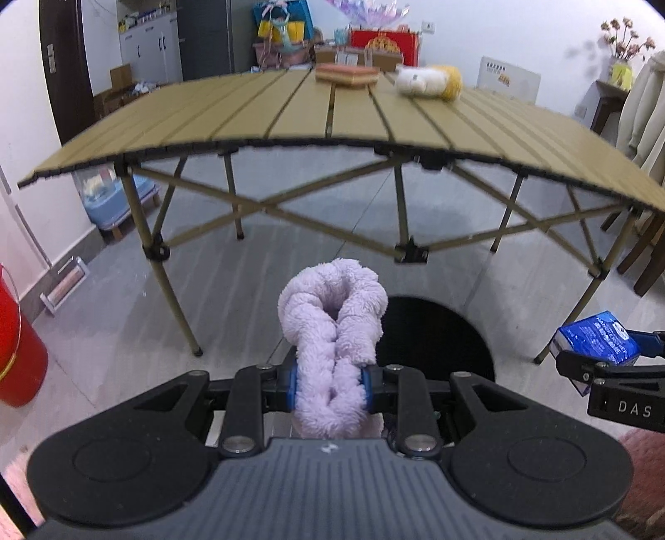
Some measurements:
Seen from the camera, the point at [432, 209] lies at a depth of 1090 mm.
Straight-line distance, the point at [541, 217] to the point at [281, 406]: 1427 mm.
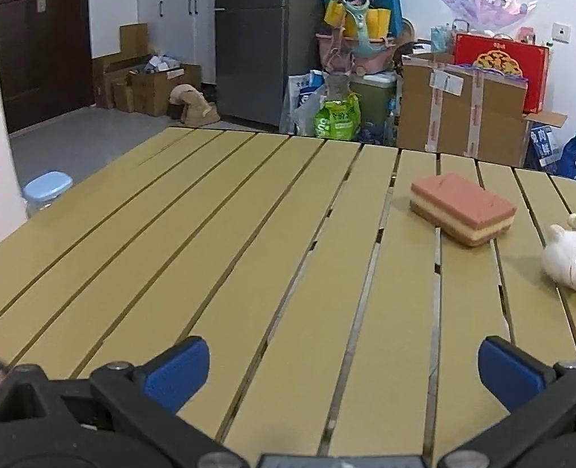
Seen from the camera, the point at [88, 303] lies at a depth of 327 mm.
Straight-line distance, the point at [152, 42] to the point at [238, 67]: 1245 mm.
